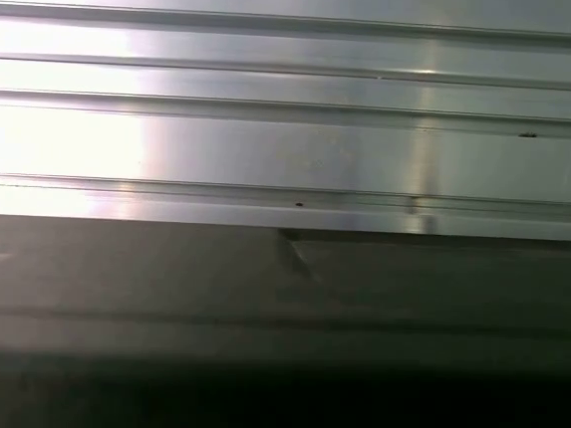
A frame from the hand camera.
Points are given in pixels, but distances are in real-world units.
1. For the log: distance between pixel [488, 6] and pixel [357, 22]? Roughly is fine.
61 millimetres
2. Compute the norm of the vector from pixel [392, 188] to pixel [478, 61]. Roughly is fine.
71 millimetres
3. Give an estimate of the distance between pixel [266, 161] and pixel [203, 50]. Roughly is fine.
60 millimetres
